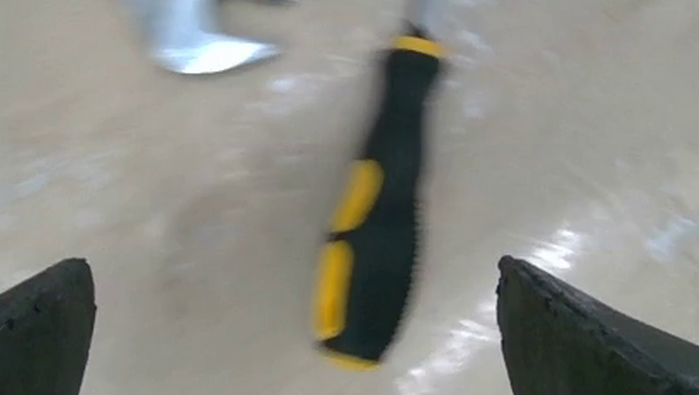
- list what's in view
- A black-and-yellow tool handle, part of a curved silver metal tool, and two dark gripper fingers on a shiny beige surface.
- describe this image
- A blurry wrist-camera view of a black-and-yellow handled tool lying on a glossy beige surface between two dark gripper fingers, with part of a silver metal tool at the top left.
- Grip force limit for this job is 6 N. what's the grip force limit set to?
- 6 N
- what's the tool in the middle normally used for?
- It looks like a screwdriver, which is used to tighten or loosen screws.
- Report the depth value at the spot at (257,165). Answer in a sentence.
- I'd say 23.7 cm.
